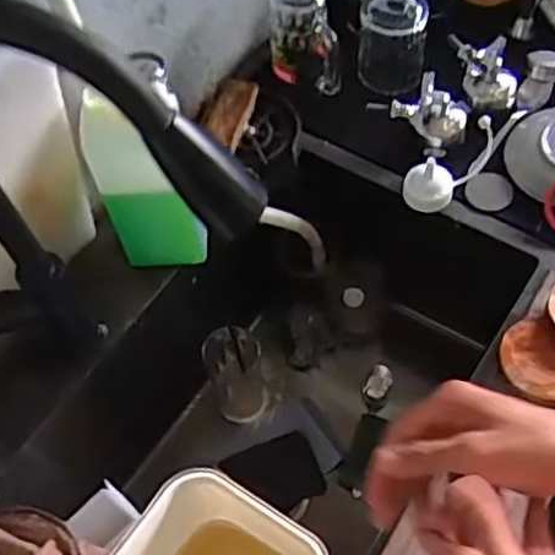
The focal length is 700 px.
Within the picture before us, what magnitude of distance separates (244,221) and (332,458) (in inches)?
17.97

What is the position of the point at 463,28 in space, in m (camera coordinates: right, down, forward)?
(0.281, -0.355, 1.102)

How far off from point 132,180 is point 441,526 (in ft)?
1.538

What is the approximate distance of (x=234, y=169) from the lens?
21.11 inches

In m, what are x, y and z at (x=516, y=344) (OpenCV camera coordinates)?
(0.256, 0.072, 0.727)

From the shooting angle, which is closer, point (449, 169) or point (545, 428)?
point (545, 428)

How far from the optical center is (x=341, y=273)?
104.3 centimetres

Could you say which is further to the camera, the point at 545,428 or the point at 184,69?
the point at 184,69

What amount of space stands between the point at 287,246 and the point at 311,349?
0.146 metres

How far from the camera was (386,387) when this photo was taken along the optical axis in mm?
939

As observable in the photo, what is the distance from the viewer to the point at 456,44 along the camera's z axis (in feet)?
3.256

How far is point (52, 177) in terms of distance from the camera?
75.0 centimetres

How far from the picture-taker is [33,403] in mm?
790

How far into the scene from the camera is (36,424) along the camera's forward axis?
792 millimetres

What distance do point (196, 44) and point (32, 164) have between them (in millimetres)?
312

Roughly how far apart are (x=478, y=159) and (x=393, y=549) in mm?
504

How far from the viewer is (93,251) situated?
2.773ft

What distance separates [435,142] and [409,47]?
14.2 centimetres

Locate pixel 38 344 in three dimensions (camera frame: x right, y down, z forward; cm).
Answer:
(-24.7, 7.8, 78.2)

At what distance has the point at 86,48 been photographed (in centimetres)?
46.8
